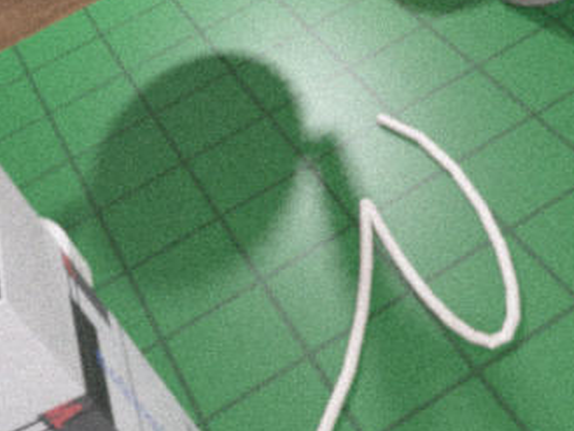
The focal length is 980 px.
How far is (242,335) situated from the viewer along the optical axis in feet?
1.60

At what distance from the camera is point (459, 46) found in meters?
0.58

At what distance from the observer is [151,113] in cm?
63.2

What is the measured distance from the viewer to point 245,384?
0.47 m
